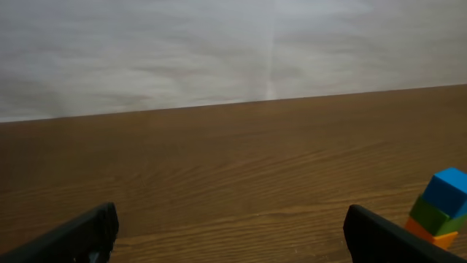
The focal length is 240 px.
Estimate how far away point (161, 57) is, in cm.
56.8
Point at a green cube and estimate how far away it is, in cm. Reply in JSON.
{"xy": [436, 222], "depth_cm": 21.6}
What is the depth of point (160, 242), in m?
0.285
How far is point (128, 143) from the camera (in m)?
0.481
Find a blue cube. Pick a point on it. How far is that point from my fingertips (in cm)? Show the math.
Where the fingertips would meet: pixel (228, 219), depth ≈ 9.6 cm
Blue cube: pixel (445, 194), depth ≈ 20.8 cm
Ahead = object depth - fingertip depth = 20.8 - 9.6 = 11.2 cm
Right of the fingertips ≈ 19.3 cm
Down from the fingertips ≈ 2.0 cm
Total distance = √(ahead² + right² + down²) = √(11.2² + 19.3² + 2.0²) = 22.4 cm
